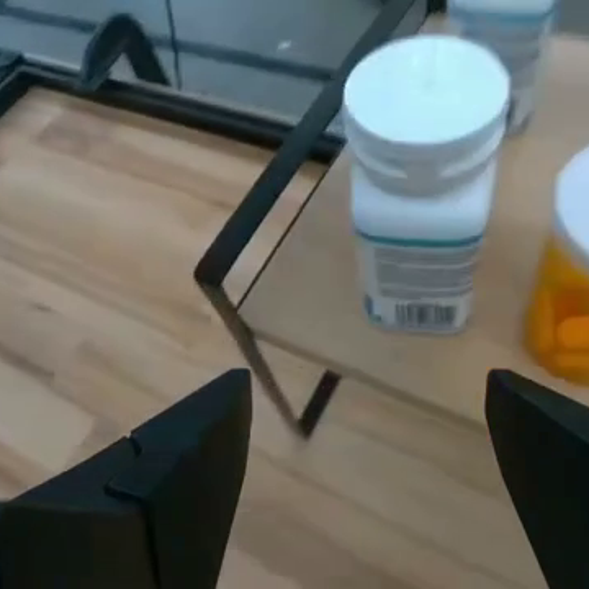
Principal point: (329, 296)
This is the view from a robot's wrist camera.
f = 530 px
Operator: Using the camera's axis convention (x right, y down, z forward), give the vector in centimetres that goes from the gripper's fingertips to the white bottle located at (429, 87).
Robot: [1.4, -6.9, 1.6]
